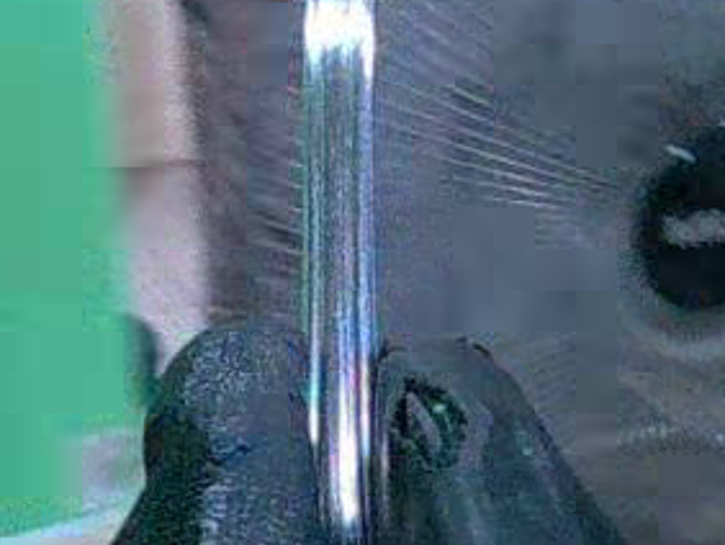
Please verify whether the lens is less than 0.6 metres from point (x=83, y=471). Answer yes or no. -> Yes
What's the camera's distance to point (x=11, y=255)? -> 0.291 metres
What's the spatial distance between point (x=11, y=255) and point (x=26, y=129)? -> 0.037 metres
